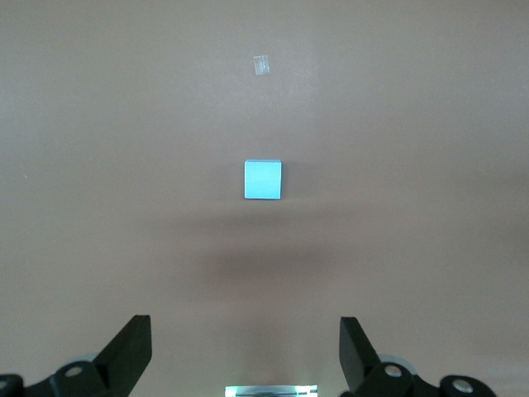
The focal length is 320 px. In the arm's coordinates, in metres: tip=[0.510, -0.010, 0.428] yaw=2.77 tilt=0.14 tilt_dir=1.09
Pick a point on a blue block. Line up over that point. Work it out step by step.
Blue block: at (261, 173)
Spot straight below the gripper: (264, 187)
Gap right in the image ≈ -0.004 m
Gap up in the image ≈ 0.024 m
Image right, in the arm's axes = (cos(yaw), sin(yaw)) = (cos(2.77), sin(2.77)) = (-0.932, 0.363)
Image up, in the arm's axes = (-sin(yaw), cos(yaw)) = (-0.363, -0.932)
Move = gap right × image right + gap up × image up = -0.004 × (-0.932, 0.363) + 0.024 × (-0.363, -0.932) = (-0.005, -0.024) m
Goal = tip + move = (0.510, -0.010) + (-0.005, -0.024) = (0.505, -0.034) m
Distance to move = √((-0.005)² + (-0.024)²) = 0.025 m
Lined up already (within 0.02 m)? 0.025 ≥ 0.02, so no
